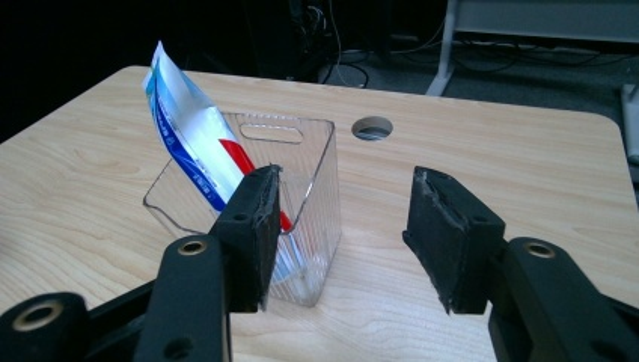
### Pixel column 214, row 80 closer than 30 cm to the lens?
no

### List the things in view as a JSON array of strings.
["gripper fingers", "clear plastic bin", "white, blue and red package", "wooden table", "round hole in the tabletop", "cables", "metal furniture legs"]

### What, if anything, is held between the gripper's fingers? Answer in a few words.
Nothing; the gripper is open.

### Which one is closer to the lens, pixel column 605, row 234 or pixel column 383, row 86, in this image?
pixel column 605, row 234

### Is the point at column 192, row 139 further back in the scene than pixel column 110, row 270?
no

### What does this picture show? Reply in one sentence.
A gripper's two black fingers reach over a light wooden table toward a clear plastic bin with a white, blue and red package standing in it.

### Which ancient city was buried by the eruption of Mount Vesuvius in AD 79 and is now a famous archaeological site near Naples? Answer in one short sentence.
The city was Pompeii.

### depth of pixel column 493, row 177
31.7 cm

